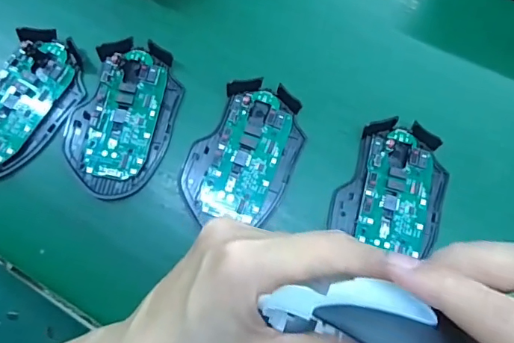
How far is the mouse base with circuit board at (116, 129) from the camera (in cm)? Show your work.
Edges: (155, 43), (94, 196)
Real span ≈ 12.1 cm
Apparent span = √((155 − 94)² + (196 − 43)²) = 165 px
Focal length ≈ 460 px
Distance from the camera = focal length × real span / apparent span = 460 × 12.1 / 165 = 33.7 cm
